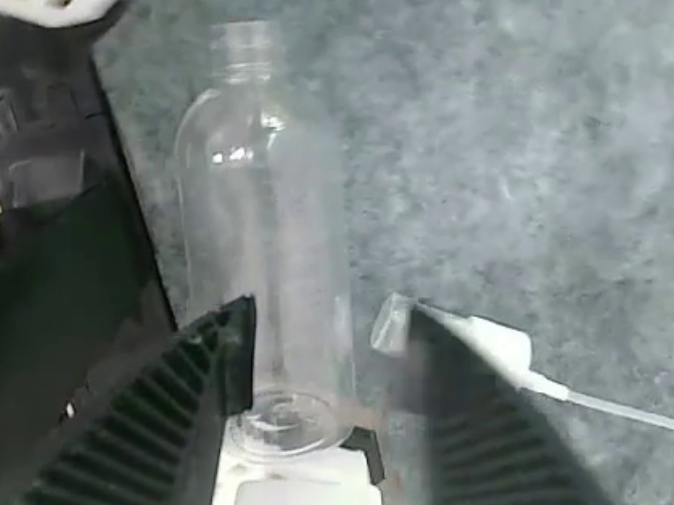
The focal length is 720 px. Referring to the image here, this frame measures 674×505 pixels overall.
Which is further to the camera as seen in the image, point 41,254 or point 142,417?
point 41,254

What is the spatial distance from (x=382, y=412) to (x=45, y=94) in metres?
0.137

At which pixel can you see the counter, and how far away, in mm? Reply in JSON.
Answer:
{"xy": [571, 111], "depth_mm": 204}

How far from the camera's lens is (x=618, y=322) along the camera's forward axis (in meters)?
0.222

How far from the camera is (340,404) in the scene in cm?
22.7

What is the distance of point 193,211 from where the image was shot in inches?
8.29

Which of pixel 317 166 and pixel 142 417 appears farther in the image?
pixel 317 166

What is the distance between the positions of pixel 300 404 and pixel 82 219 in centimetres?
8.7

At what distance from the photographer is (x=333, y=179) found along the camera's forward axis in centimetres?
20.8

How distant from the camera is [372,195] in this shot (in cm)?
21.0

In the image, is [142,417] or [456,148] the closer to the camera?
[142,417]

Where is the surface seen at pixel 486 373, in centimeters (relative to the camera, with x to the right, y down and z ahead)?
(2.4, 1.9, 11.6)

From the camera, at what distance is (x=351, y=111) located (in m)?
0.203

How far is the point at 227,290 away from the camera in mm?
217

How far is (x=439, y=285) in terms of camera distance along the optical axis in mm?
218

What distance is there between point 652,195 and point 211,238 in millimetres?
129

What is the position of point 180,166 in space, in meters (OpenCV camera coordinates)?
(-0.045, -0.025, 0.207)

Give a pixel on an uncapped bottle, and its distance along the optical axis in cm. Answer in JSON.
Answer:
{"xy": [259, 198], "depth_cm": 20.9}

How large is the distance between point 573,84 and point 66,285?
144 millimetres
